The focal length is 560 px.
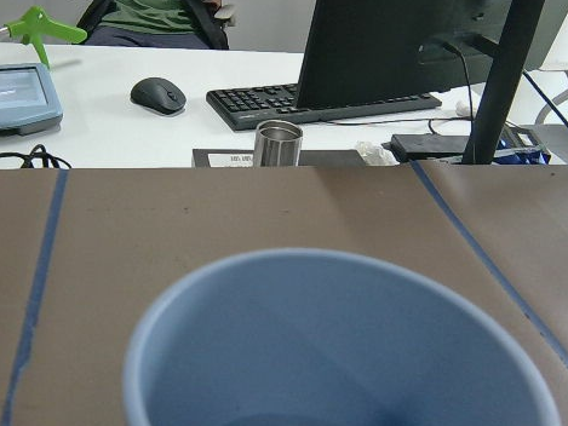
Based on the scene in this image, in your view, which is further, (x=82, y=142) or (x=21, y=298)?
(x=82, y=142)

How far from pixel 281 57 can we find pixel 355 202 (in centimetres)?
74.9

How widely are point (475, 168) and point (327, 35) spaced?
24.3 centimetres

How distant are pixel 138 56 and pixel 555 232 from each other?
880 mm

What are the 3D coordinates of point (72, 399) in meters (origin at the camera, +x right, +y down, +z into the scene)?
(-0.136, 0.120, 0.357)

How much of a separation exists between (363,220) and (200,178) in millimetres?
178

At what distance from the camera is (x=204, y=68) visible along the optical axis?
1.145 metres

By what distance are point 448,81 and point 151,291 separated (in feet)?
1.842

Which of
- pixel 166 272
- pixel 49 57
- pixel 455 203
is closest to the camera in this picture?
pixel 166 272

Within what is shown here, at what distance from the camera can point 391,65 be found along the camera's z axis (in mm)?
730

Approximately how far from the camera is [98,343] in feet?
1.306

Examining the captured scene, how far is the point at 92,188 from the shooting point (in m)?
0.555

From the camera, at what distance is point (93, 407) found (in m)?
0.356

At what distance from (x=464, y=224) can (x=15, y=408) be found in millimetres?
444

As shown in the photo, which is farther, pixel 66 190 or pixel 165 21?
pixel 165 21

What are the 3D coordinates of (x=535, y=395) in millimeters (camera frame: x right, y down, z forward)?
(76, 55, 178)

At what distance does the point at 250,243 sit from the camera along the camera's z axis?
20.37 inches

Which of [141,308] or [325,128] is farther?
[325,128]

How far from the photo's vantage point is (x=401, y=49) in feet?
2.359

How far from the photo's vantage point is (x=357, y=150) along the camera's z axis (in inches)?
33.00

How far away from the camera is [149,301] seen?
0.439m

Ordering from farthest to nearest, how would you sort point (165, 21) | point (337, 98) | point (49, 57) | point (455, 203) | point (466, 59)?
1. point (165, 21)
2. point (49, 57)
3. point (466, 59)
4. point (337, 98)
5. point (455, 203)

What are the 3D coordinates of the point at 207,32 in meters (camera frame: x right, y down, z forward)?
(-0.257, -0.611, 1.851)
